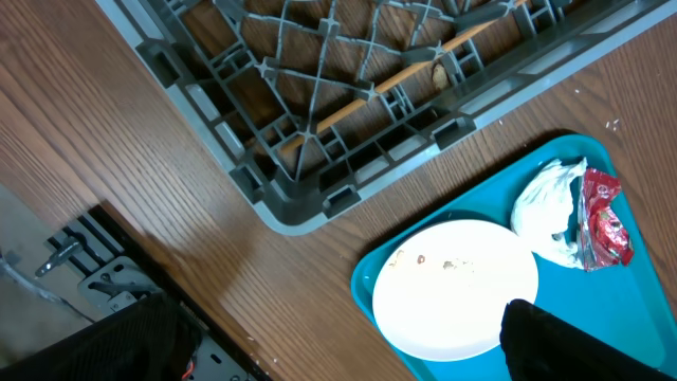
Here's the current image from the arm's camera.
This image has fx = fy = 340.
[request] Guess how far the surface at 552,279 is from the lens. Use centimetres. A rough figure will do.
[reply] Depth: 41 centimetres.
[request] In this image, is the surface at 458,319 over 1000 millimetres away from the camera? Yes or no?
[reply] no
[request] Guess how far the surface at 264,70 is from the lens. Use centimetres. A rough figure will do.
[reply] Roughly 30 centimetres.
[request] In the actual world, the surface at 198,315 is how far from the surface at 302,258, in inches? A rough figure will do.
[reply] They're about 6 inches apart.
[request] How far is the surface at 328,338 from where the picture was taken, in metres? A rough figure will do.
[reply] Maybe 0.42 metres.
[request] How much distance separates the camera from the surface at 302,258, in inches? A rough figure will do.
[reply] The depth is 15 inches.
